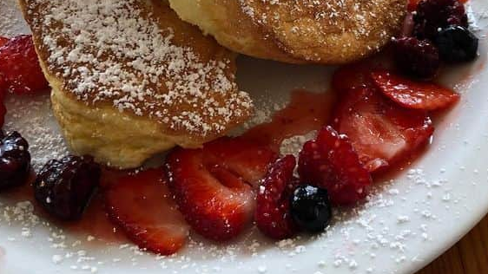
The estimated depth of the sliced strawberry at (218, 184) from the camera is 323 millimetres.
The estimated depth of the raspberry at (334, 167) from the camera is 316 millimetres.
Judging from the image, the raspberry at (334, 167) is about 24 millimetres long.
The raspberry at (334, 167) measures 17 millimetres across.
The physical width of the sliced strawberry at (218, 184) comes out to 32 millimetres.
